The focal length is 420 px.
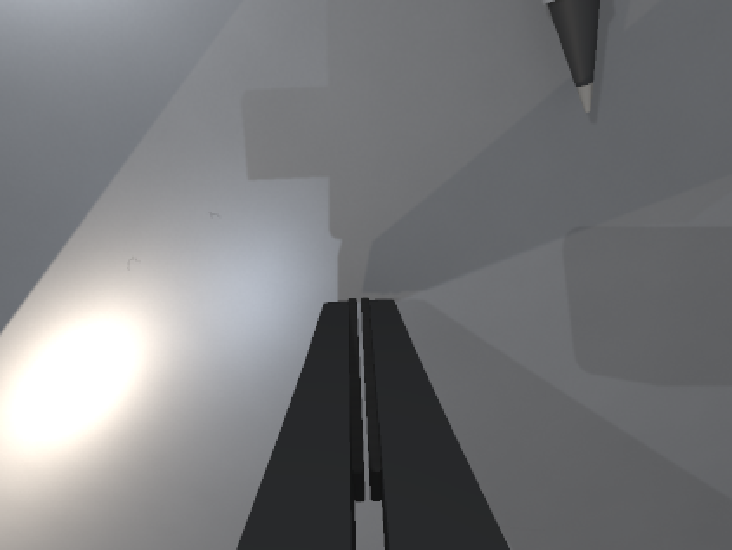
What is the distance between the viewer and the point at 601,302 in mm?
123

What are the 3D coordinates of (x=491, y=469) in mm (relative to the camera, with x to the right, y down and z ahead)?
(44, 68, 152)

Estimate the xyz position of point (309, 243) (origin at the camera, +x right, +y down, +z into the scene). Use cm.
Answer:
(-1.5, -0.8, 11.1)

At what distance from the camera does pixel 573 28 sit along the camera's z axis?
8.3 cm

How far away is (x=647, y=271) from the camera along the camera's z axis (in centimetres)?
11.9

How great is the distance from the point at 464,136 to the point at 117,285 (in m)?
0.100

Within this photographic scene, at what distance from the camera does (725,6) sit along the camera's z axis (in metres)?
0.090

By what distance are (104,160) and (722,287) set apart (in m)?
0.168

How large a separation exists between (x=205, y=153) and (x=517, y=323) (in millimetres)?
97

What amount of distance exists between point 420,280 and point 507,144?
0.135 ft

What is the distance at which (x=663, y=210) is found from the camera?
111 mm

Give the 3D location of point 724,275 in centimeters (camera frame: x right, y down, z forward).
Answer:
(10.0, 0.0, 12.0)

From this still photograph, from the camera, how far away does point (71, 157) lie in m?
0.098

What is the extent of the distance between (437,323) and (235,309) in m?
0.058

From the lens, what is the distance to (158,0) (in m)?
0.085

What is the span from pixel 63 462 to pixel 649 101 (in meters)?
0.203

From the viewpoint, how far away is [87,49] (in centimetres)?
8.8

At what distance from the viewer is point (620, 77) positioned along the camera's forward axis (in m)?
0.096
